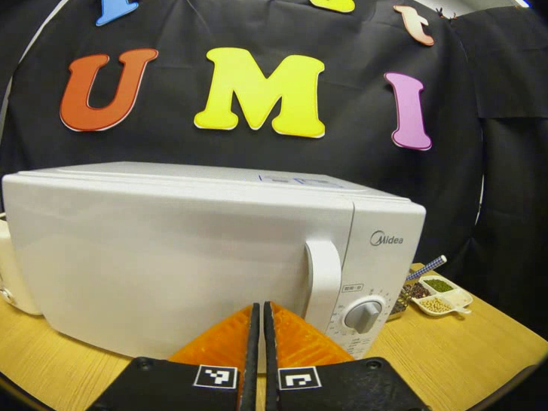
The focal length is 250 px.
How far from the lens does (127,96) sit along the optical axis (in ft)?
1.60

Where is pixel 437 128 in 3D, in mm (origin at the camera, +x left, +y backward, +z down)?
(-538, -617, -279)

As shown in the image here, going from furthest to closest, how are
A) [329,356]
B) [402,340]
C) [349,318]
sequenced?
[402,340]
[349,318]
[329,356]

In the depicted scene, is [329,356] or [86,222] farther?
[86,222]

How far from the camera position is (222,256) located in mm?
151

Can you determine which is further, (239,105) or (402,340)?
(239,105)

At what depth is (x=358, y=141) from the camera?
1.943ft

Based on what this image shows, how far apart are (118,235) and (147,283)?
4.5 cm

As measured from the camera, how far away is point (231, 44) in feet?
1.71

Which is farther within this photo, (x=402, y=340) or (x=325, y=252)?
(x=402, y=340)

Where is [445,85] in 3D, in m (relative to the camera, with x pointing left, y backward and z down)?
(-0.629, -0.604, -0.486)

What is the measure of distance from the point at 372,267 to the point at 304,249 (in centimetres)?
6.0

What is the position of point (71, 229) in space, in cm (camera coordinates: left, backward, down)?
(15.2, -13.3, 2.2)

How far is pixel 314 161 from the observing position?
58.7cm

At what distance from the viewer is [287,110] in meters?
0.57

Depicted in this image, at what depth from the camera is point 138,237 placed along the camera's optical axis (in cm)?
14.1

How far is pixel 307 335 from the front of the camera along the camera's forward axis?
0.11 meters

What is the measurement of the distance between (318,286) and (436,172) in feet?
2.36

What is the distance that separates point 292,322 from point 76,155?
697mm

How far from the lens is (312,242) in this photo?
0.510ft

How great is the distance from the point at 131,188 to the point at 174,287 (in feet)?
0.28

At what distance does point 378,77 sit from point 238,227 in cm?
71.3

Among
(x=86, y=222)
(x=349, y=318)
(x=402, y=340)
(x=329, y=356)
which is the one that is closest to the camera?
(x=329, y=356)
